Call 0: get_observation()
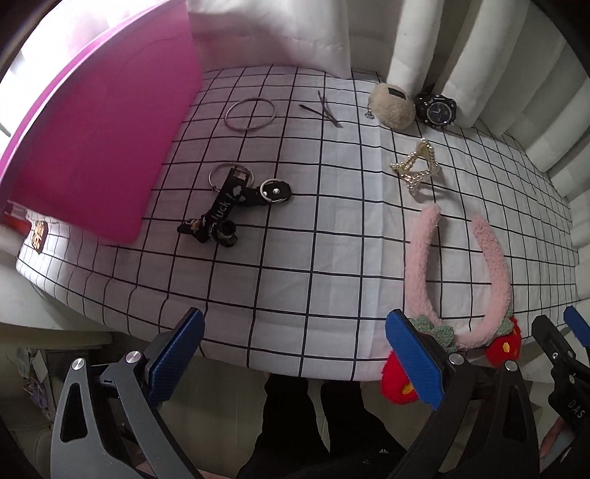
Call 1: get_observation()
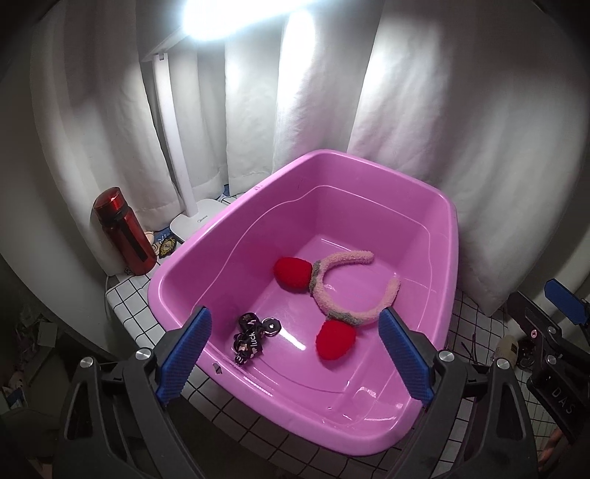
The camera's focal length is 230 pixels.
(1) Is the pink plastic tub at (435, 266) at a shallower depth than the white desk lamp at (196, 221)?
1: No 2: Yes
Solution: 2
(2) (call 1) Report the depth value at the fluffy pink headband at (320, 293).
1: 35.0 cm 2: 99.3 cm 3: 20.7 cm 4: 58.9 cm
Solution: 1
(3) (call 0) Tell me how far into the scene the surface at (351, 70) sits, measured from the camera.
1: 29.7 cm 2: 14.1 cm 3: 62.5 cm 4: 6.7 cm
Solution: 1
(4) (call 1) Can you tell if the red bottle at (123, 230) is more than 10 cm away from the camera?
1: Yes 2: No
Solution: 1
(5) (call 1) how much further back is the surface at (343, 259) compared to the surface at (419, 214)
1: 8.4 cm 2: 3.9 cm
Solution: 1
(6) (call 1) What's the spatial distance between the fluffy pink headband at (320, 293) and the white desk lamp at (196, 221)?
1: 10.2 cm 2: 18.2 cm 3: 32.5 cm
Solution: 3
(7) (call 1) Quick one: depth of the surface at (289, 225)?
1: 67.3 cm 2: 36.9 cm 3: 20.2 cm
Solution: 2
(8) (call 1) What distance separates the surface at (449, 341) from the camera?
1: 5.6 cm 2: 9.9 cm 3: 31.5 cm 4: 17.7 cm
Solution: 3
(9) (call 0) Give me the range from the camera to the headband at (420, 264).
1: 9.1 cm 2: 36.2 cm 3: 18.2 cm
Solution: 3
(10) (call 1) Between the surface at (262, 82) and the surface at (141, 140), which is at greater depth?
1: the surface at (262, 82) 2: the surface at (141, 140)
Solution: 1
